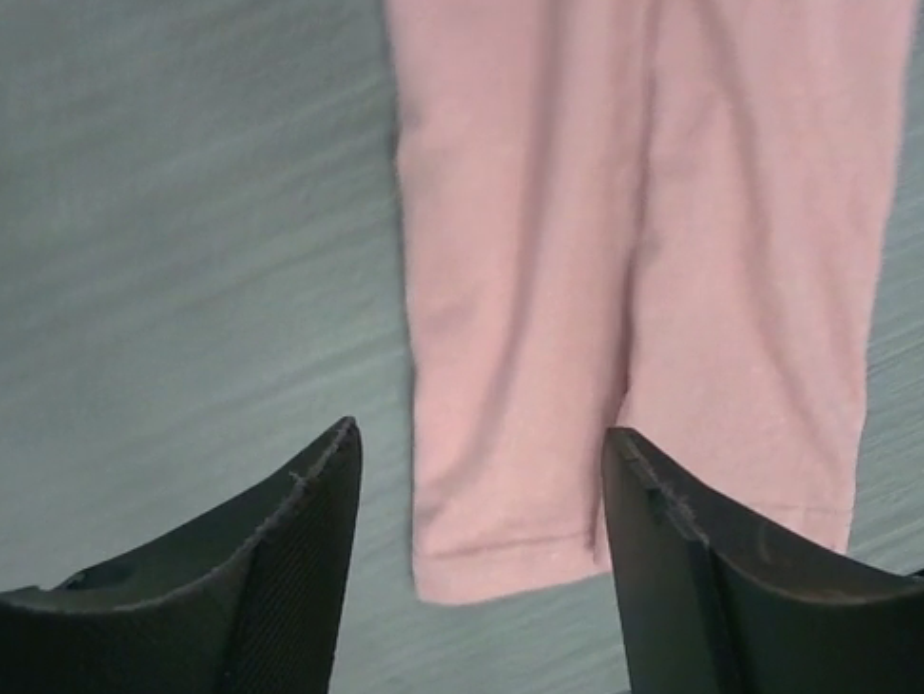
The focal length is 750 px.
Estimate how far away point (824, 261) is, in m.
0.339
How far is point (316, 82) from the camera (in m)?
0.289
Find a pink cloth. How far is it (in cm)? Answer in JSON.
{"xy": [651, 75], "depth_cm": 30.6}
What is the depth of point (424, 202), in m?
0.307
